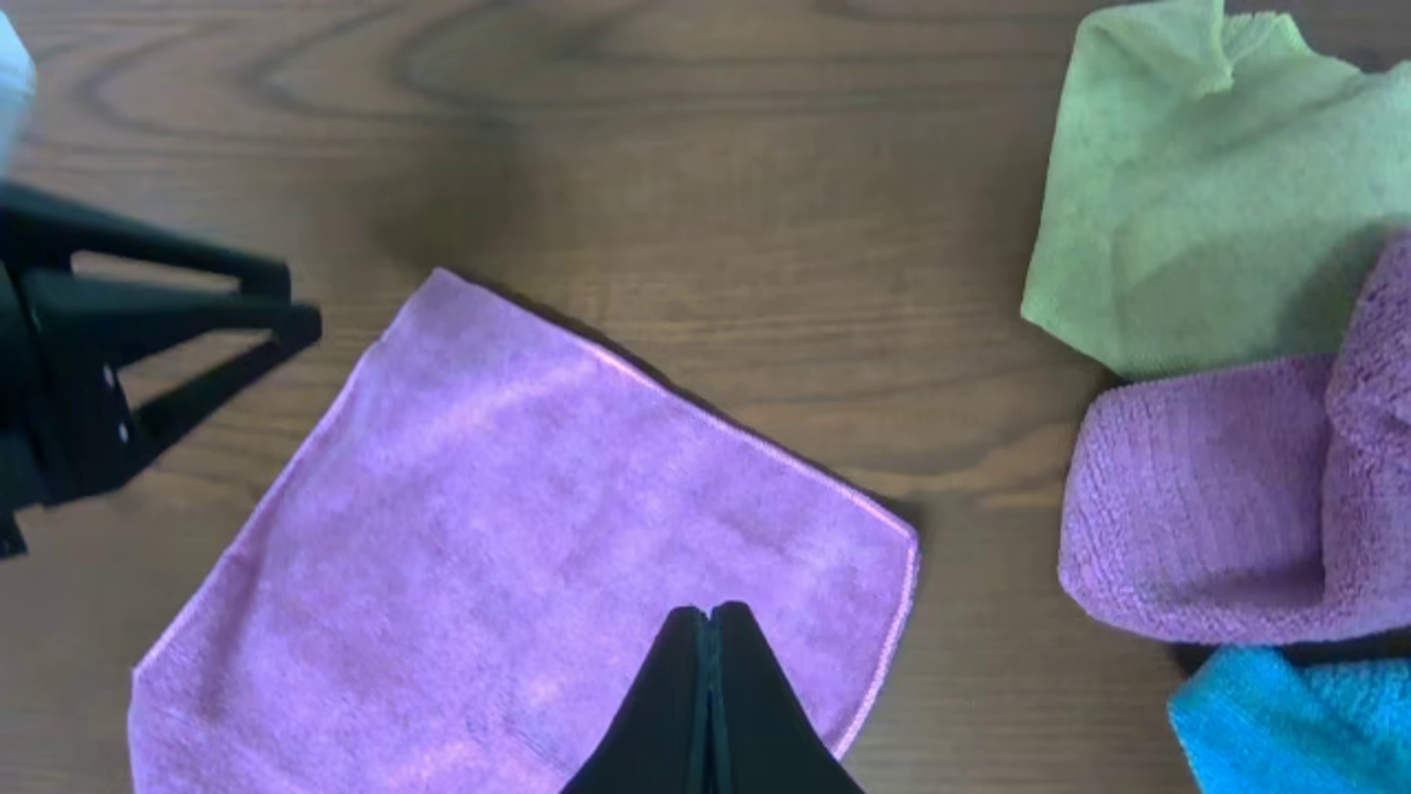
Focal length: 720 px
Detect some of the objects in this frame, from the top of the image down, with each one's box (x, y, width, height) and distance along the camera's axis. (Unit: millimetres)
1. green cloth: [1021, 0, 390, 379]; 280 mm
2. purple cloth: [1060, 234, 351, 410]; 269 mm
3. purple cloth: [130, 271, 789, 523]; 327 mm
4. blue cloth: [1171, 648, 240, 146]; 231 mm

